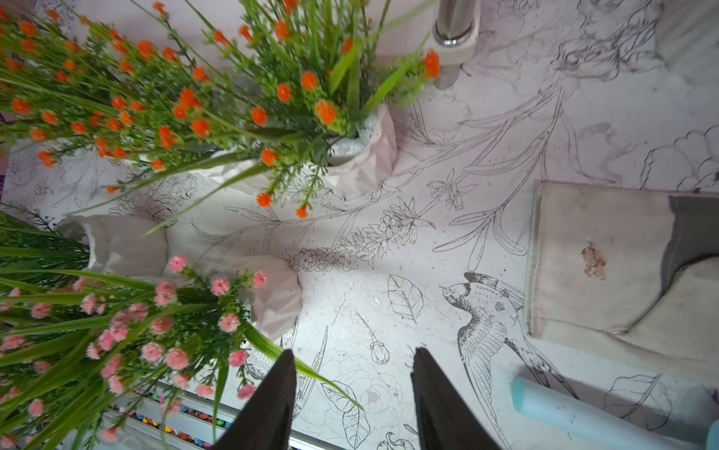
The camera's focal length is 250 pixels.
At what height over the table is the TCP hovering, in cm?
17.3cm

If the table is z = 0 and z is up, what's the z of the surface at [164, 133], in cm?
14.7cm

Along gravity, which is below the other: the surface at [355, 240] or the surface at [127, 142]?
the surface at [355, 240]

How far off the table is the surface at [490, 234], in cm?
0.0cm

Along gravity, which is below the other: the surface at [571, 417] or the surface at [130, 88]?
the surface at [571, 417]

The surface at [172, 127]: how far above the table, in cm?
14.3cm

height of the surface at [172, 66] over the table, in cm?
14.4cm

